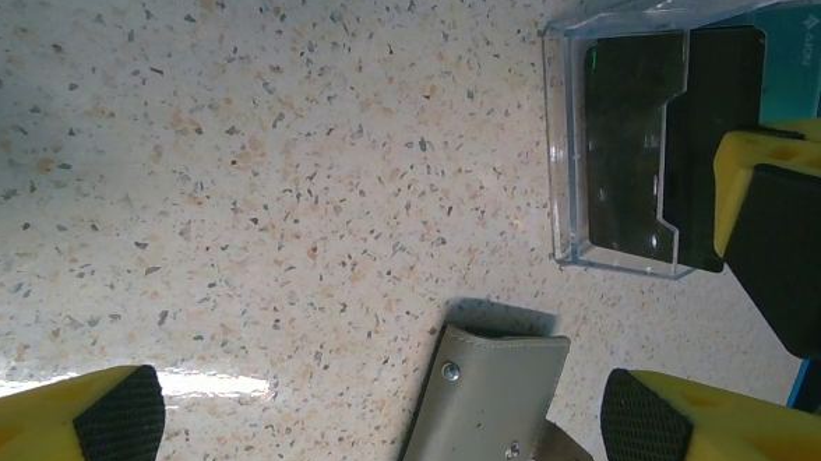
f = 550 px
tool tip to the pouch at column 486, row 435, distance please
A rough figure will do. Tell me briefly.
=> approx 150 millimeters
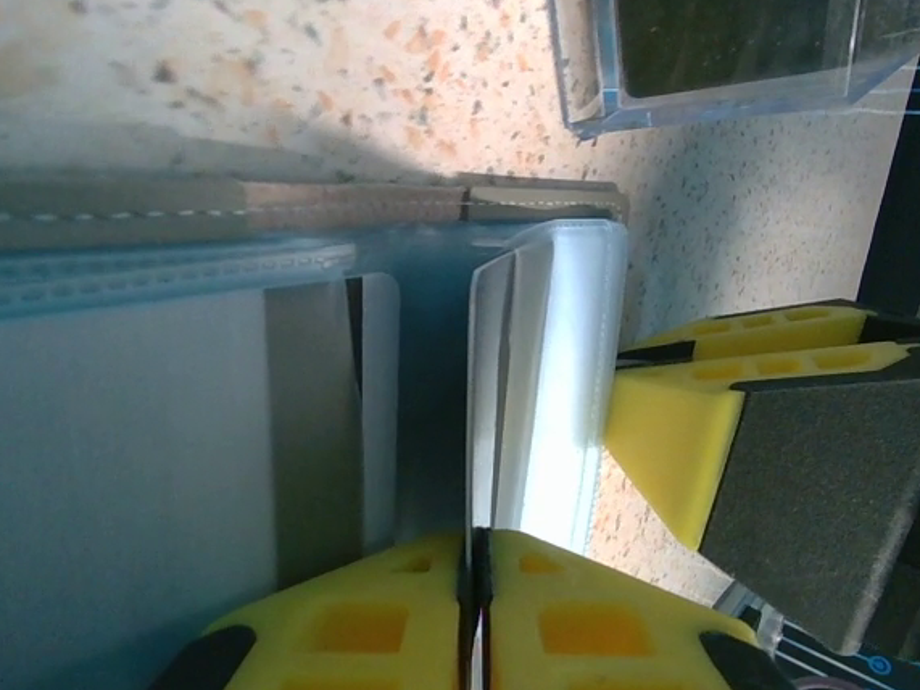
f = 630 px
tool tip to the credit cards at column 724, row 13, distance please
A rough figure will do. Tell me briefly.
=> approx 100 millimeters
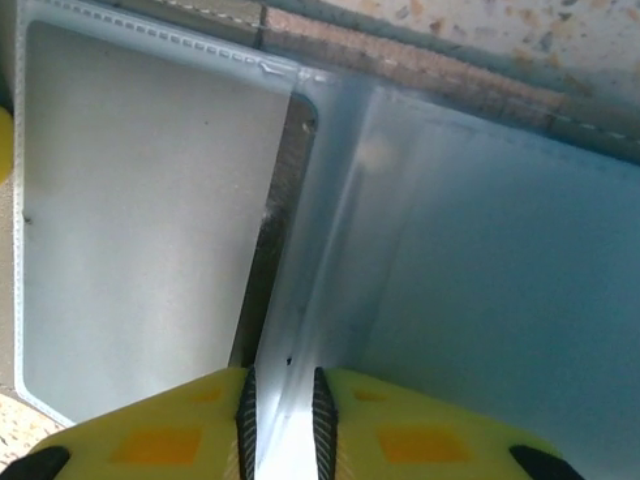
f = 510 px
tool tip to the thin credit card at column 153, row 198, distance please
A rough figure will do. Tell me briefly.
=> approx 43 millimeters
